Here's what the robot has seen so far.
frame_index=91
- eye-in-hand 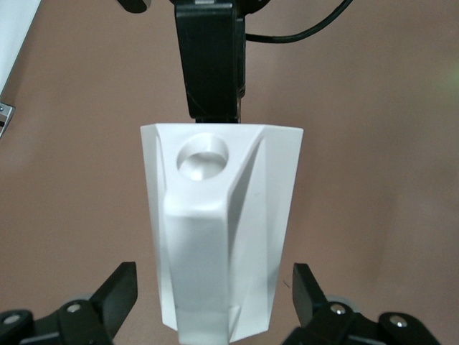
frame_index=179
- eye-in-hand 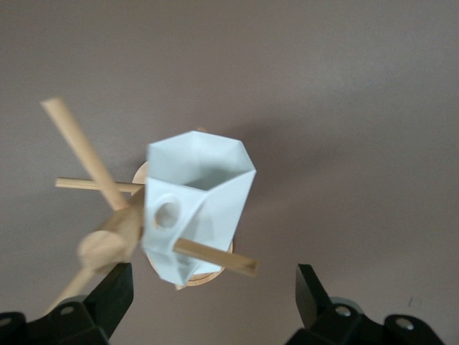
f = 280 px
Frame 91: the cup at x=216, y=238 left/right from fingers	0.5 cm right
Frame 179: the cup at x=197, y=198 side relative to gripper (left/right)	Left
